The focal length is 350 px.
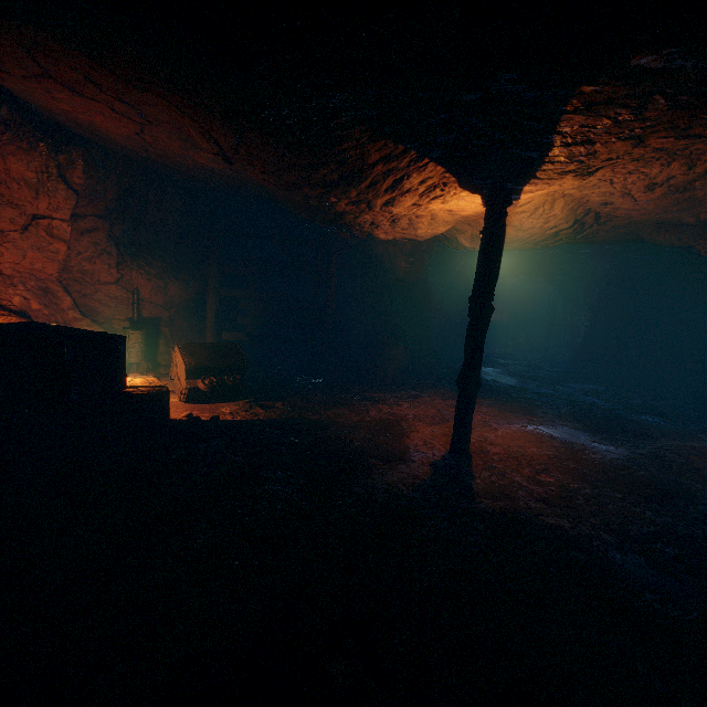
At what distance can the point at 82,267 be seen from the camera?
8891 millimetres

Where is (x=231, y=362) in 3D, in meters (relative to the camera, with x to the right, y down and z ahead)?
(-2.90, 0.22, 8.41)

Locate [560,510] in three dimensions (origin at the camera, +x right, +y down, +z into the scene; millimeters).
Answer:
(2969, 2256, 5066)

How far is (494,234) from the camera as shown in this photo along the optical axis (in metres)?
6.02

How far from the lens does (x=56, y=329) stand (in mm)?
5676

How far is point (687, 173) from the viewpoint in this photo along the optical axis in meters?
5.93

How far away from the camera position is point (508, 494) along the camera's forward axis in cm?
537

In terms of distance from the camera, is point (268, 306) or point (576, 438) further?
point (268, 306)

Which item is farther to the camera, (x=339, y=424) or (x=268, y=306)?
(x=268, y=306)

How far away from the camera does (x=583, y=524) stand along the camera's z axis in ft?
15.6

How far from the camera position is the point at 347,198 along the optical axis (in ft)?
20.4

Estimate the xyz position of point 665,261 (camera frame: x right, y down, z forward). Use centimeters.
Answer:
(1137, -336, 1288)

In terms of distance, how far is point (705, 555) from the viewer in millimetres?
4336

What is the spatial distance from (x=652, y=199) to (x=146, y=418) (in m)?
10.2

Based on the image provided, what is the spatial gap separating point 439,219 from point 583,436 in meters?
6.24

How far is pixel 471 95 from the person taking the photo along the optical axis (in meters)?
3.38

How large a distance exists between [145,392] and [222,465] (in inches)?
76.6

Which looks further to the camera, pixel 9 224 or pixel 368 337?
pixel 368 337

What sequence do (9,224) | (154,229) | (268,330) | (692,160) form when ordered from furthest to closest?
1. (268,330)
2. (154,229)
3. (9,224)
4. (692,160)

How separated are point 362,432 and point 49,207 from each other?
25.9 ft

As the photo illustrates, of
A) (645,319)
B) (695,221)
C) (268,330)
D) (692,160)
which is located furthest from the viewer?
(645,319)

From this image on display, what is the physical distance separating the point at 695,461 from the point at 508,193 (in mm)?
6577

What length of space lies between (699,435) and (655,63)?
10.8 m
